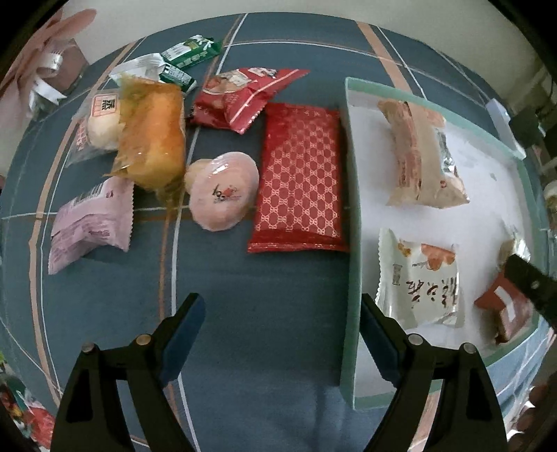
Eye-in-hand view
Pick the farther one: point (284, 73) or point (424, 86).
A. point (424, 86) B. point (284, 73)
A
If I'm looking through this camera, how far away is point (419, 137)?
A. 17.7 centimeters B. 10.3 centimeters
B
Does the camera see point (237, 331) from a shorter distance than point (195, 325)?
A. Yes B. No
B
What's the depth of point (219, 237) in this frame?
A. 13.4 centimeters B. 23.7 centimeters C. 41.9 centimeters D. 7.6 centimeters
A
